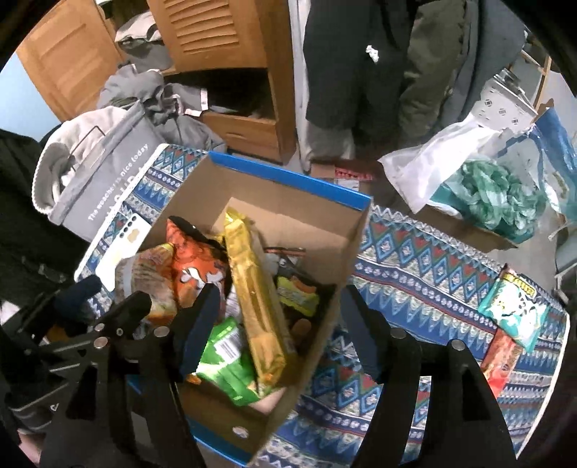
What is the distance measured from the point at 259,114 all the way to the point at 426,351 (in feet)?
3.141

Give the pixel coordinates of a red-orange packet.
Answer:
[501, 364]

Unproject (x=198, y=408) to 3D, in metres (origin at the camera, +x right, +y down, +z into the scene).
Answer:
(-0.096, 0.207, 0.188)

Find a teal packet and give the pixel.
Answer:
(514, 306)

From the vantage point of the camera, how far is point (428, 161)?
34.1 centimetres

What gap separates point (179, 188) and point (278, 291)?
0.176 meters

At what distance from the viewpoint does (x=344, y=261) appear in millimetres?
299

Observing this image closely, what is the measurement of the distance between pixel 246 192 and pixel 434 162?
35.3 cm

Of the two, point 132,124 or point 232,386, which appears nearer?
point 232,386

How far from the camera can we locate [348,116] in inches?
16.45

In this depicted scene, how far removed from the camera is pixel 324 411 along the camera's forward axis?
20.6 centimetres

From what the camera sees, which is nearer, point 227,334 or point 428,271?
point 227,334

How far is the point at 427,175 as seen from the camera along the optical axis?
1.142ft

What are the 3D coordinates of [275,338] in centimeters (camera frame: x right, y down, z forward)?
(-0.4, 9.6, 18.7)

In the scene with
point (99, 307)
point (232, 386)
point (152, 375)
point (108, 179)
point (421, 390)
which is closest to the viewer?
point (152, 375)

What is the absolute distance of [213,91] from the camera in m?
0.764

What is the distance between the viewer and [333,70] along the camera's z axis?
0.345 m

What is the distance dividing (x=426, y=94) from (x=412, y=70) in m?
0.050

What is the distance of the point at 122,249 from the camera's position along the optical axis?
358 mm

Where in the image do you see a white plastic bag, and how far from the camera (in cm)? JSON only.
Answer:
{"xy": [433, 169], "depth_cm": 33.7}
